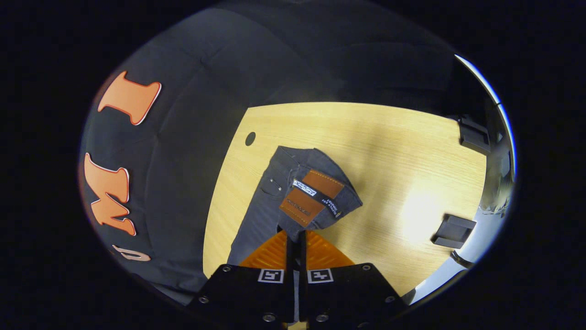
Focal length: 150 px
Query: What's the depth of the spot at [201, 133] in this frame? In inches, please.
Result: Approximately 18.4 in.
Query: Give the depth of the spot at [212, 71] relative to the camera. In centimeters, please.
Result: Approximately 37.5 cm.
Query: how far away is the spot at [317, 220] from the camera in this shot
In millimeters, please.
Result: Approximately 124 mm.
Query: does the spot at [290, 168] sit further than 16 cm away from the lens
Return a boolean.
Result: True
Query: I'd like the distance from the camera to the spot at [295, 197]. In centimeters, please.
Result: Approximately 13.9 cm.
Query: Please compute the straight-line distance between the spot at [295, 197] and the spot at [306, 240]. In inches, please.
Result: Approximately 1.9 in.
